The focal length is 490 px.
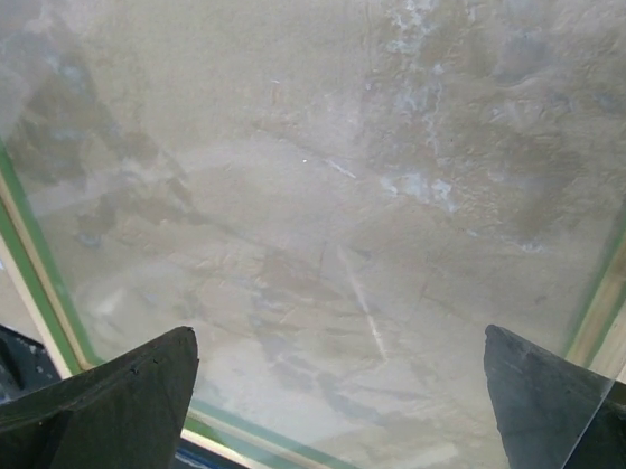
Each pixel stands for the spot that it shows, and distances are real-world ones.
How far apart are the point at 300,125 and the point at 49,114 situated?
0.14m

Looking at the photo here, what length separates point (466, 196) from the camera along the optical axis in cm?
16.6

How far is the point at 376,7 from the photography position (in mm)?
146

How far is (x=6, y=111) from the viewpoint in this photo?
0.25 metres

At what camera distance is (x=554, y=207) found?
15.4 cm

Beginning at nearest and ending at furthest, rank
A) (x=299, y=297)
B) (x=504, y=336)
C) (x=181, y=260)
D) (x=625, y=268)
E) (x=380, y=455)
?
(x=504, y=336) → (x=625, y=268) → (x=299, y=297) → (x=181, y=260) → (x=380, y=455)

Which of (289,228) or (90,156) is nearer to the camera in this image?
(289,228)

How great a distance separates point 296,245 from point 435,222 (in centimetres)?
6.5

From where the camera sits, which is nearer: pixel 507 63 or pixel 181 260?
pixel 507 63

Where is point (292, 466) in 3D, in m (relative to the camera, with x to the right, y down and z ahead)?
(-0.014, 0.158, 0.326)

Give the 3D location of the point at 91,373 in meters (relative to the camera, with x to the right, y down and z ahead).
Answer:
(-0.047, 0.029, 0.105)

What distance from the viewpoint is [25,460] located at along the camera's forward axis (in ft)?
0.23

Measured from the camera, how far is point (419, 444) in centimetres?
25.7

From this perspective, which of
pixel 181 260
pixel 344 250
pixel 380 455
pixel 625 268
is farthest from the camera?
pixel 380 455

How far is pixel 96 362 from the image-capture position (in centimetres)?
37.4

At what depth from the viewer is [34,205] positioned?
11.44 inches

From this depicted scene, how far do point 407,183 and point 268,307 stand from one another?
0.11m

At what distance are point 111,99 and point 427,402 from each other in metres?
0.20

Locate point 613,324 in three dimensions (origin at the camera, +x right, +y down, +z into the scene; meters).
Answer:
(0.107, 0.032, 0.164)

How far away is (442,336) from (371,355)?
41 millimetres

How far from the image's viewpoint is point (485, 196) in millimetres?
162

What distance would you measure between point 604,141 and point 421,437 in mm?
180

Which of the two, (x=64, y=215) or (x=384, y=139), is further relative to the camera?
(x=64, y=215)
